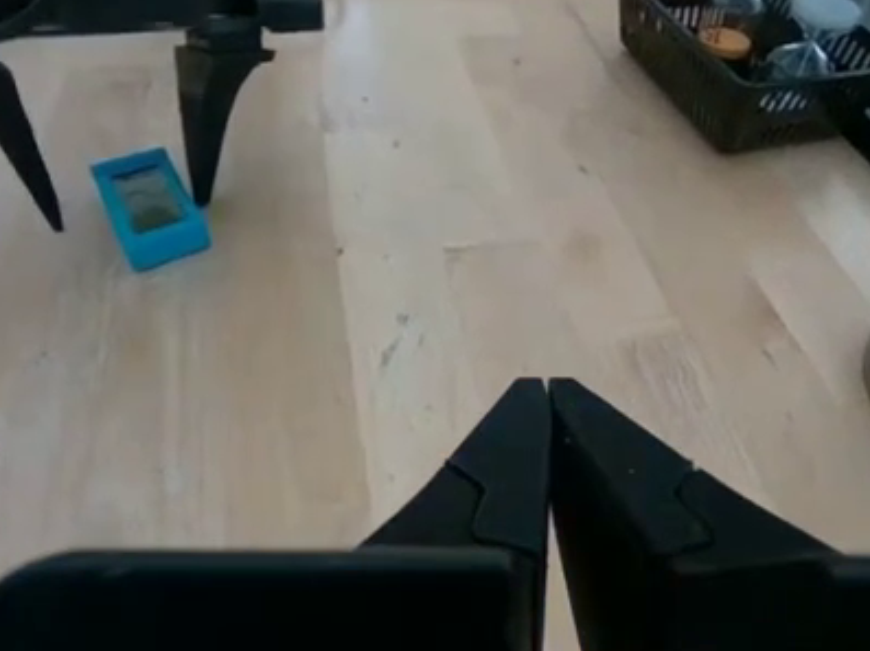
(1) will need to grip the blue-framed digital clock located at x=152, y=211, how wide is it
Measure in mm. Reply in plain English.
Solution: A gripper closing on the blue-framed digital clock located at x=152, y=211 needs an opening of about 34 mm.
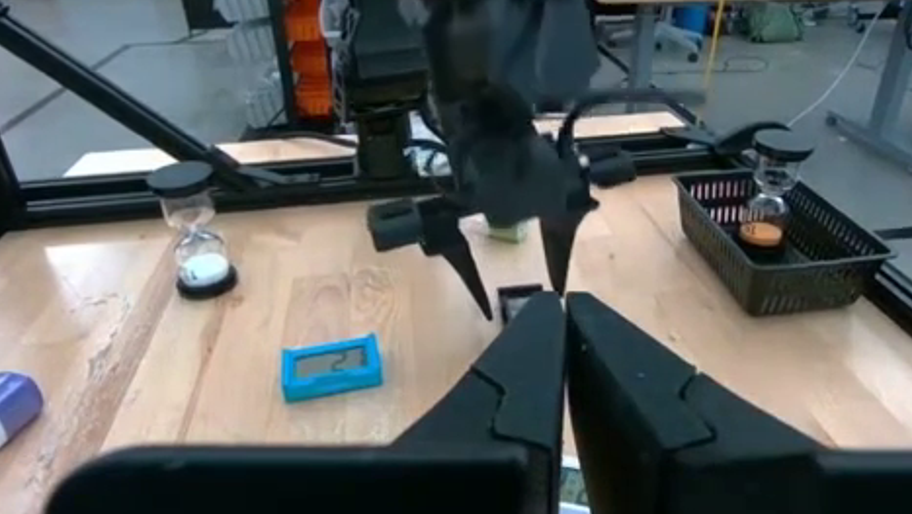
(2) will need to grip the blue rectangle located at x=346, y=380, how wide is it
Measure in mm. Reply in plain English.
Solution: A gripper closing on the blue rectangle located at x=346, y=380 needs an opening of about 34 mm.
